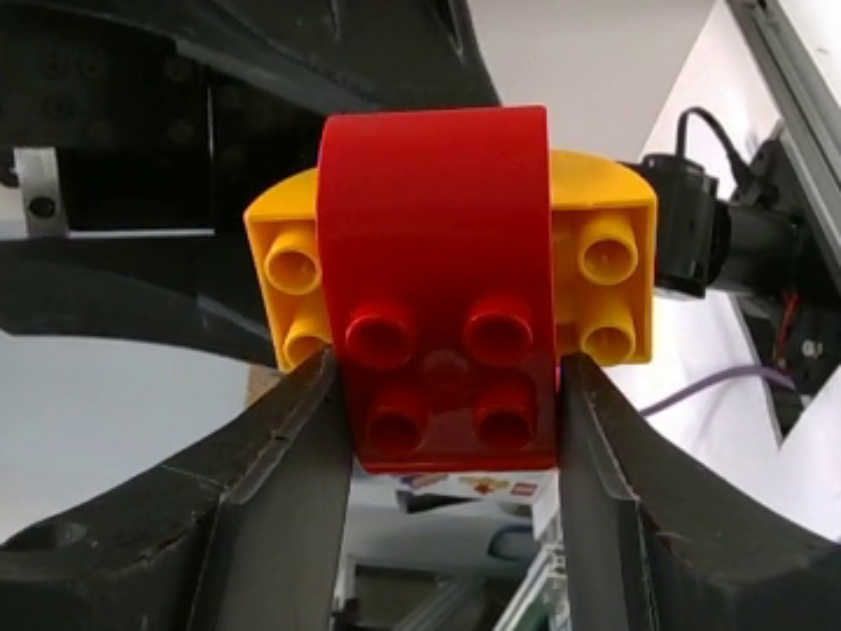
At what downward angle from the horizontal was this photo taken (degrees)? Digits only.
10
